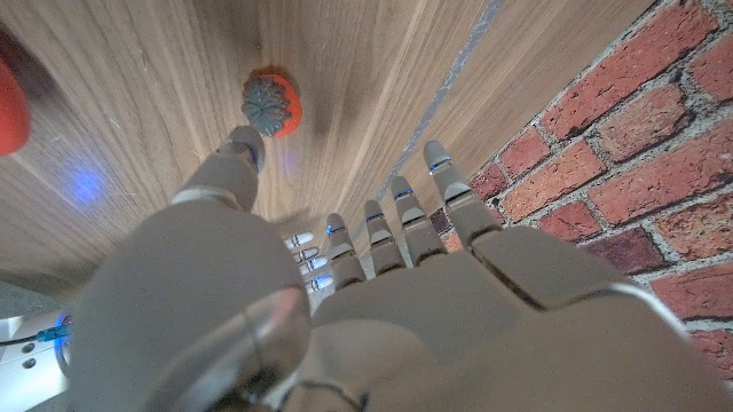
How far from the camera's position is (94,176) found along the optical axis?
0.208 m

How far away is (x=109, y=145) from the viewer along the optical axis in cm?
19.1

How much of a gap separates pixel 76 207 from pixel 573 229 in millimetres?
653

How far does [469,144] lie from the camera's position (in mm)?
438

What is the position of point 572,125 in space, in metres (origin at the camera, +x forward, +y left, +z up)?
(0.406, -0.337, 0.128)

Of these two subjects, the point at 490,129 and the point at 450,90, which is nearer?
the point at 450,90

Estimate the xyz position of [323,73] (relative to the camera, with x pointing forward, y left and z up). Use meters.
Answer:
(0.212, 0.031, 0.106)

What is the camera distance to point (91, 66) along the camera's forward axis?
14.8 centimetres

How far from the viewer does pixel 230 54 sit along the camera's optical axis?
0.561ft

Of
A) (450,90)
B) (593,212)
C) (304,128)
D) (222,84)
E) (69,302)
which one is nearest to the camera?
(222,84)

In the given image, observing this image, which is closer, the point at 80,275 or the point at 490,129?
the point at 80,275

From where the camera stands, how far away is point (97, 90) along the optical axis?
0.521 ft

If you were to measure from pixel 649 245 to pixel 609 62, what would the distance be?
0.242 metres

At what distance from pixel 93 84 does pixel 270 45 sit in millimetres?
109

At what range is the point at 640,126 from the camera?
34.1 cm

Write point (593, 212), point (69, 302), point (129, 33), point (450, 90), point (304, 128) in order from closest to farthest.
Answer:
1. point (129, 33)
2. point (304, 128)
3. point (450, 90)
4. point (69, 302)
5. point (593, 212)

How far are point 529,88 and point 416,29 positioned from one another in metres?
0.245

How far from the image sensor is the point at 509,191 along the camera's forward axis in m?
0.525

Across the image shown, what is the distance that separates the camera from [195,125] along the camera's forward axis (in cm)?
20.5

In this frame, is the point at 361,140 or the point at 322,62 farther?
the point at 361,140

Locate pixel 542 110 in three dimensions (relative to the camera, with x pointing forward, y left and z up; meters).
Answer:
(0.437, -0.311, 0.161)

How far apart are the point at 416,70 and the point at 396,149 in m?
0.119

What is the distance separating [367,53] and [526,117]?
35.9cm
